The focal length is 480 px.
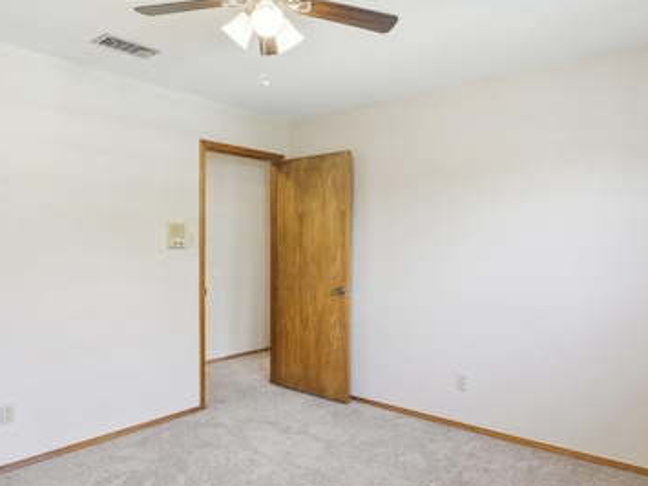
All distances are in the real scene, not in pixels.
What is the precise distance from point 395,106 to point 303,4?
2.10m

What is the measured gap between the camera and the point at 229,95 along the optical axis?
376 centimetres

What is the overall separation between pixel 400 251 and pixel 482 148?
960 millimetres

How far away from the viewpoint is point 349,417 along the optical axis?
11.8 ft

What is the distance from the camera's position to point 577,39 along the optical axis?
273cm

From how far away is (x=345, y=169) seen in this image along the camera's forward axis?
394 cm

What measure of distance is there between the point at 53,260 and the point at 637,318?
11.4 feet

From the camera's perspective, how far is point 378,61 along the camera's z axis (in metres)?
3.04

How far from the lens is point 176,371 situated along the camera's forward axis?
11.8ft

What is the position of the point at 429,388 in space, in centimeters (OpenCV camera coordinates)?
(79, 109, 360)

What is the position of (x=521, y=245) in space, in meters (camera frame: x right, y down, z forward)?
(1.29, 0.02, 3.20)

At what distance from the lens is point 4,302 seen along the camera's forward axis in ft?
9.01

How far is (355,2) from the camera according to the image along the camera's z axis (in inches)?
90.6

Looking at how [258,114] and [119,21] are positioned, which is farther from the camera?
[258,114]

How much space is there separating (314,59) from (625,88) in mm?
1820

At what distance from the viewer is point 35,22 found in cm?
251

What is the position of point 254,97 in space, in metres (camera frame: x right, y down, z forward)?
(-0.55, -1.13, 3.81)

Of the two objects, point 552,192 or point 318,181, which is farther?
point 318,181

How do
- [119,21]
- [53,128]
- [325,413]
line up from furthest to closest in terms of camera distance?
[325,413] > [53,128] > [119,21]

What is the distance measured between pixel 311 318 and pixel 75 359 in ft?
6.05

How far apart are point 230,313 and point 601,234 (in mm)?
3869

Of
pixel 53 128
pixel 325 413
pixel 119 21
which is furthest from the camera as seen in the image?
pixel 325 413

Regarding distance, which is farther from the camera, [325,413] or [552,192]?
[325,413]
